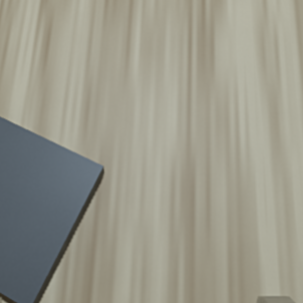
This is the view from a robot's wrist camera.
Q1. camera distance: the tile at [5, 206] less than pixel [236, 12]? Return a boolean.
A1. True

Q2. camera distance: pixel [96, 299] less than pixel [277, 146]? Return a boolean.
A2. True

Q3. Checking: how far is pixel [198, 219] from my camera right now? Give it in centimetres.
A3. Approximately 13.2 cm

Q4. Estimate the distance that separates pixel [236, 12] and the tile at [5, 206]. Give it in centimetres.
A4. Approximately 12.2 cm

